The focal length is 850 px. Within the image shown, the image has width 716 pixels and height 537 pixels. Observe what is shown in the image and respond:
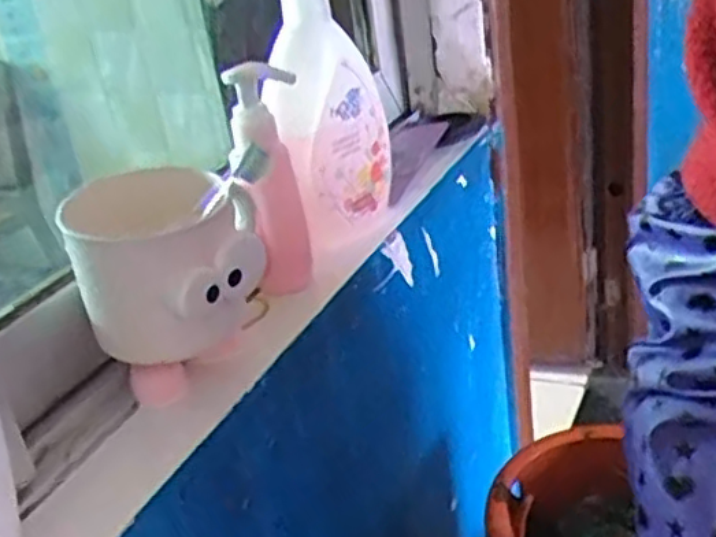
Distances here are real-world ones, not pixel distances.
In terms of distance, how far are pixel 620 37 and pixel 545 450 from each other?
1.12 m

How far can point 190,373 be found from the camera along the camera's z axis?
485mm

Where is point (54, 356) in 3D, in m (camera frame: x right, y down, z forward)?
(-0.164, 0.048, 0.469)

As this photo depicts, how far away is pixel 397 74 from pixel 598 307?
1.14 m

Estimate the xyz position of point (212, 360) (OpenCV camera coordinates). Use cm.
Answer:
(-8.3, 5.3, 49.6)

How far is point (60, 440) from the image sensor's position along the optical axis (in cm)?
44.5

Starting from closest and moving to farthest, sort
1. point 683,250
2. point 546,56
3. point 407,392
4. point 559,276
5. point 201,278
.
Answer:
1. point 683,250
2. point 201,278
3. point 407,392
4. point 546,56
5. point 559,276

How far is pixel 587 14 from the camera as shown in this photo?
5.206 ft

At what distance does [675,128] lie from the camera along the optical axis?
1621mm

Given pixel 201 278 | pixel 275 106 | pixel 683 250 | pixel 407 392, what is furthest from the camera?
pixel 407 392

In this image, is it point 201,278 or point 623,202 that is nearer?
point 201,278

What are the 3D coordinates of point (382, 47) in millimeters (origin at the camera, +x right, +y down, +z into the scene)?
(24, -212, 816)

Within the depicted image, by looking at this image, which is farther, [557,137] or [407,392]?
[557,137]

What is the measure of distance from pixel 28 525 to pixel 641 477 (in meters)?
0.28

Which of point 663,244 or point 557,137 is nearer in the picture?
point 663,244

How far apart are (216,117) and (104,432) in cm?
209.0

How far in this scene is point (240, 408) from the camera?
1.546ft

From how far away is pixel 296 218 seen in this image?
1.846 ft

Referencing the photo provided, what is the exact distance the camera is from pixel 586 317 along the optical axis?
1843 mm

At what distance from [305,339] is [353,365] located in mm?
67

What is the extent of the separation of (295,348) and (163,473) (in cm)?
10.3

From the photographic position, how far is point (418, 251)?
67.8 centimetres

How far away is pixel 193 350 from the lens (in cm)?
45.0
